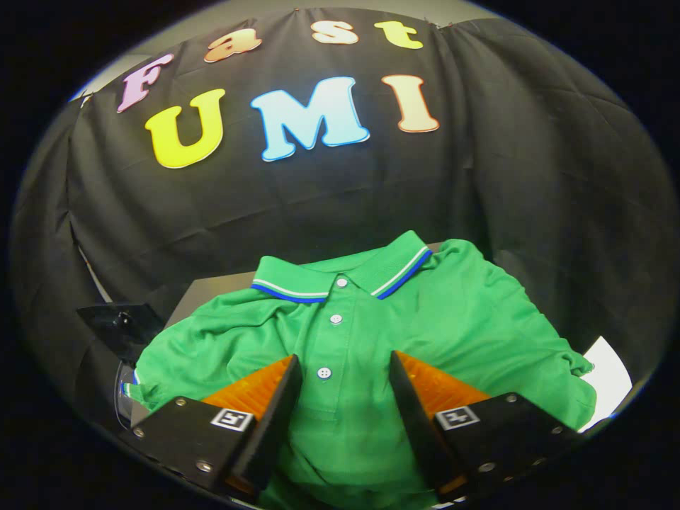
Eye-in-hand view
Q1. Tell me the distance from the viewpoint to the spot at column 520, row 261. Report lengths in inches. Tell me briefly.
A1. It's about 24.7 in away.

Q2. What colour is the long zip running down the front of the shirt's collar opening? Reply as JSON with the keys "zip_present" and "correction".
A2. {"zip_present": false, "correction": "The collar opening has small round buttons, not a zip."}

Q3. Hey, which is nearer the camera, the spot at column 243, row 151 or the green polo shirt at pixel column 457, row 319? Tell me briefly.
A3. The green polo shirt at pixel column 457, row 319, by the look of it.

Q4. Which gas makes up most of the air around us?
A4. Nitrogen

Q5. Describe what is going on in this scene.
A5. A collared shirt with a buttoned placket is laid out in front of a two-fingered gripper. Behind it hangs a dark cloth backdrop with large colourful letters attached. The picture is taken through a wide fisheye lens, so its corners are black.

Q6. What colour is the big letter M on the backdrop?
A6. The letter M is light blue.

